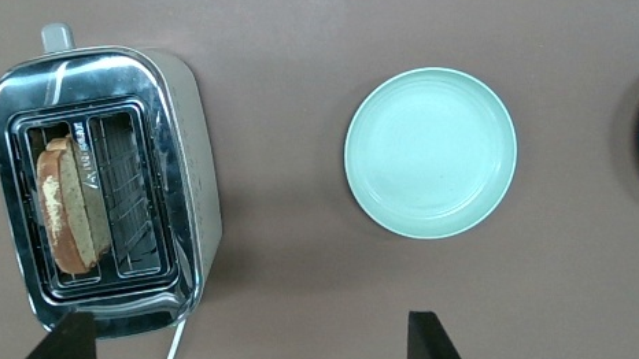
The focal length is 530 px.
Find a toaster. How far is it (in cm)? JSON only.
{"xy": [128, 108], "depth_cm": 43.3}
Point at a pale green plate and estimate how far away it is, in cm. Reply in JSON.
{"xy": [429, 150], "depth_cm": 62.0}
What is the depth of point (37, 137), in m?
0.438
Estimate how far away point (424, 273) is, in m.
0.643
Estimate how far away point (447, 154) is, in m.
0.621
